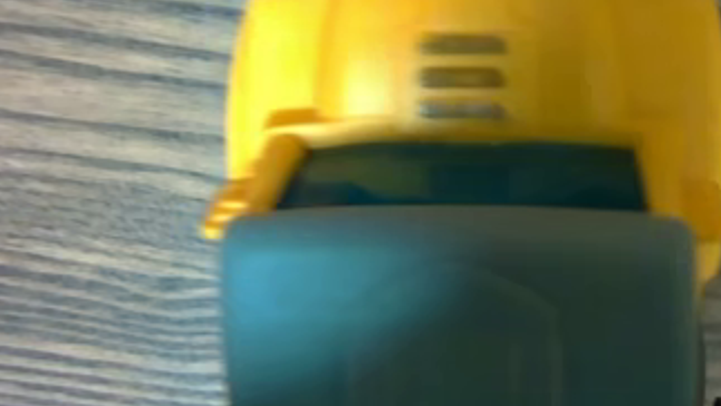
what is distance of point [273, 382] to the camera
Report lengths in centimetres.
Around 6.4 centimetres.
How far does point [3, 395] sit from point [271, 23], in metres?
Around 0.120 metres.
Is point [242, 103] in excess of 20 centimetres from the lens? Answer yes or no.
No.
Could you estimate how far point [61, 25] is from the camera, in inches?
Around 4.9 inches.
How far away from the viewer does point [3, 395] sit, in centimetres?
Around 16.6 centimetres.
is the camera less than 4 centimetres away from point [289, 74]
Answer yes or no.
No.
